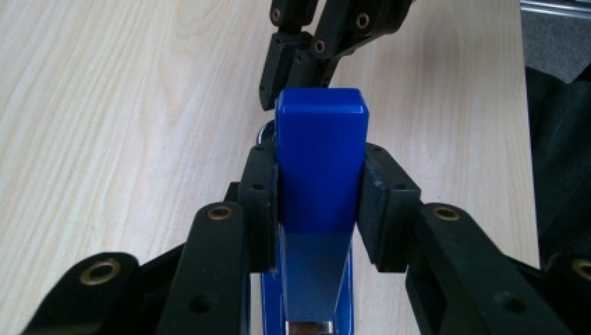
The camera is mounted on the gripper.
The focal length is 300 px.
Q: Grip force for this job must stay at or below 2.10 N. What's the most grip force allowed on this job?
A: The most grip force allowed is 2.10 N.
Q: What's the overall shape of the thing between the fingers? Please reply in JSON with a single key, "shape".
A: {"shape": "long and roughly rectangular"}
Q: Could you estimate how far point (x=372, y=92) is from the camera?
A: about 21.3 centimetres
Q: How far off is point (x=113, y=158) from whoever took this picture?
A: about 20.1 centimetres
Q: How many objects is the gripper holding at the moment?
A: The gripper is holding one object.
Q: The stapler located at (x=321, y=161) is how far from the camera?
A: about 8.0 centimetres
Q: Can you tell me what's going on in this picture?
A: A black jointed gripper has its fingers around a blue object that looks like a stapler, above a pale wood-grain surface, with dark fabric visible at the right edge.
